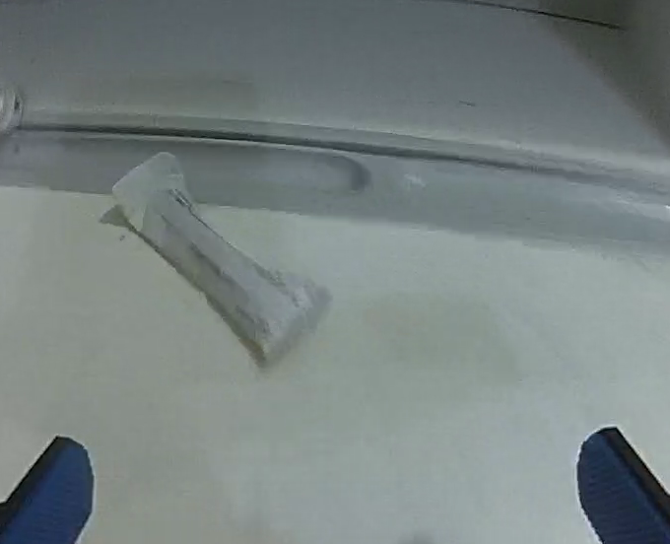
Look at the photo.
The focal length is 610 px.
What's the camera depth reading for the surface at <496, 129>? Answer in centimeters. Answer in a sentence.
From the lens, the surface at <496, 129> is about 26.3 centimetres away.

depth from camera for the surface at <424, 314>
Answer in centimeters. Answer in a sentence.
Relative to the camera, the surface at <424, 314> sits at a depth of 19.6 centimetres.

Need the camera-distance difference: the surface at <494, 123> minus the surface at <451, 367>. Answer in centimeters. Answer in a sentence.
The surface at <494, 123> is farther from the camera than the surface at <451, 367> by 8.3 centimetres.

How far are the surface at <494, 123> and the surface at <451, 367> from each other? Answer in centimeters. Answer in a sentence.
The actual distance between the surface at <494, 123> and the surface at <451, 367> is close to 13.3 centimetres.

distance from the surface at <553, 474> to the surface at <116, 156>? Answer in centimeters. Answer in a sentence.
The surface at <553, 474> and the surface at <116, 156> are 21.6 centimetres apart.

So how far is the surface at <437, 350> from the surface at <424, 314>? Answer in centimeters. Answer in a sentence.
The surface at <437, 350> and the surface at <424, 314> sit about 1.4 centimetres from each other.

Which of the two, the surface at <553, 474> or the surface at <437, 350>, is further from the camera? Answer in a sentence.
From the camera's viewpoint, the farther of the surface at <553, 474> and the surface at <437, 350> is the surface at <437, 350>.

